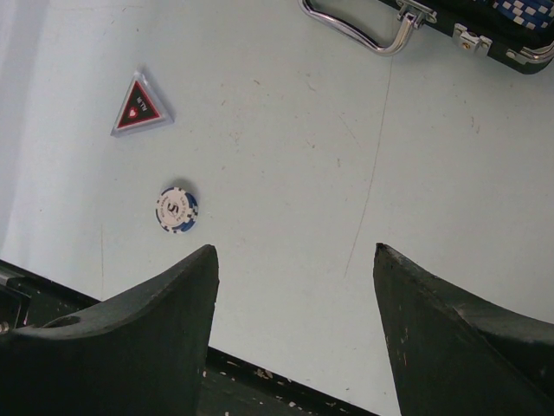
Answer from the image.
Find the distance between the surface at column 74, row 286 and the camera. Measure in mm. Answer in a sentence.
Measured from the camera, the surface at column 74, row 286 is 403 millimetres away.
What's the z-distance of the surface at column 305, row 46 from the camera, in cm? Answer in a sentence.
Seen from the camera, the surface at column 305, row 46 lies at a depth of 32.9 centimetres.
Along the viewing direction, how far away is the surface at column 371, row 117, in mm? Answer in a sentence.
The depth of the surface at column 371, row 117 is 301 millimetres.
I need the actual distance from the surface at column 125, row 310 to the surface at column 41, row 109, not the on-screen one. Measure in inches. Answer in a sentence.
In the real scene, the surface at column 125, row 310 and the surface at column 41, row 109 are separated by 18.1 inches, point to point.
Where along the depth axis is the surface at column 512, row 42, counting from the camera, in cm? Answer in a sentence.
The camera is separated from the surface at column 512, row 42 by 23.6 centimetres.
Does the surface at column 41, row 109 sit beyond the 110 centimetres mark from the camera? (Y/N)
N
